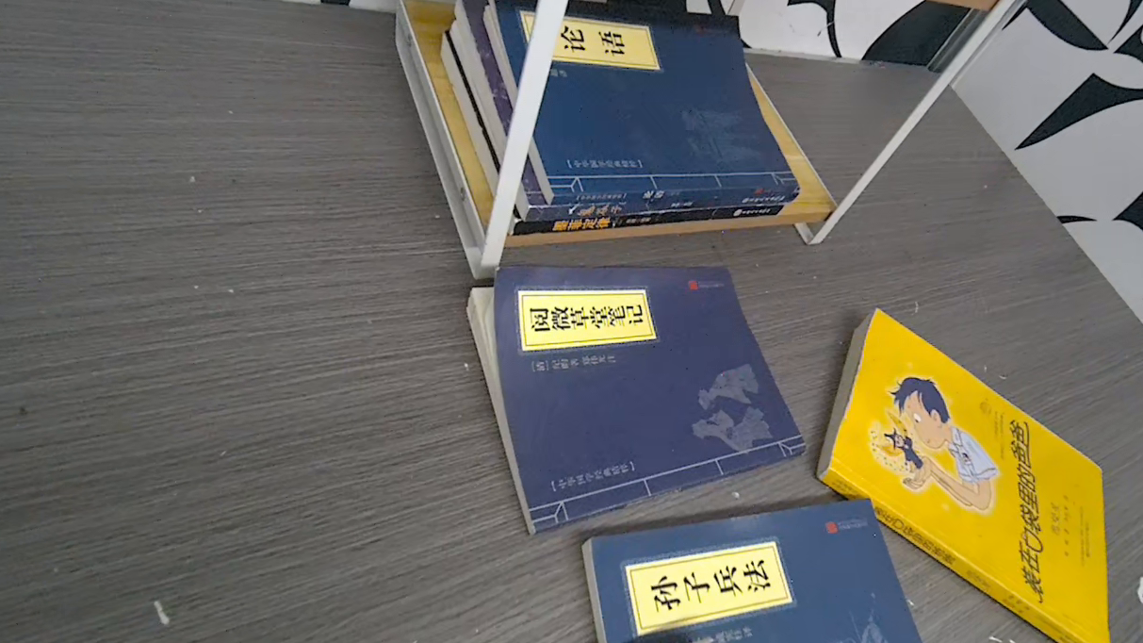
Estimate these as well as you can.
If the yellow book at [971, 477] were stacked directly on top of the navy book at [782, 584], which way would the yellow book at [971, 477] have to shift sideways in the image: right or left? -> Left.
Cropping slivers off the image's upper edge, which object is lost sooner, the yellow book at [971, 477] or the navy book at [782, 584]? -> The yellow book.
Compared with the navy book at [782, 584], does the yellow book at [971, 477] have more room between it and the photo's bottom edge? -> Yes.
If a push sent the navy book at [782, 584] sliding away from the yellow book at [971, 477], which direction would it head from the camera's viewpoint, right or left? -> Left.
